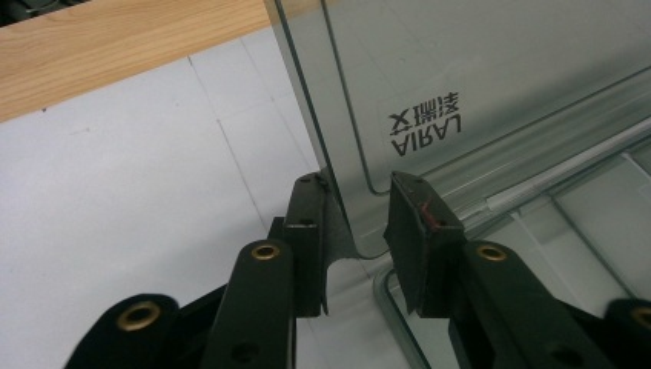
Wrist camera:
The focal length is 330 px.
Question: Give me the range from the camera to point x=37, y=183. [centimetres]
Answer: I'd estimate 16 centimetres.

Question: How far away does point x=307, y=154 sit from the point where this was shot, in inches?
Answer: Close to 6 inches.

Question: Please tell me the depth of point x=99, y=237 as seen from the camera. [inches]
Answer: That's 6 inches.

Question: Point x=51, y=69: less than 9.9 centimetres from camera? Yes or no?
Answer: No.

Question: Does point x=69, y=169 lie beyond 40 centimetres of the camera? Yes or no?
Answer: No.

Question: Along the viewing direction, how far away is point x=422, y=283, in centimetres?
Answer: Estimated at 8 centimetres.

